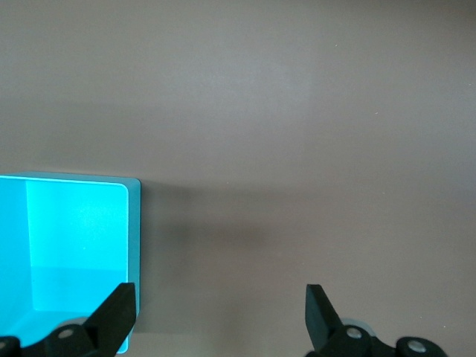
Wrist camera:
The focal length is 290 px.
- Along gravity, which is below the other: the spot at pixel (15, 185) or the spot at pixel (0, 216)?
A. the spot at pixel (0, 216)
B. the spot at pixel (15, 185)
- B
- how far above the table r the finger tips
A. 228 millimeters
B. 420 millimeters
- B
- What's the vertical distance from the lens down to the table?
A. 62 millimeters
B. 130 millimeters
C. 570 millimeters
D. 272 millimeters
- C
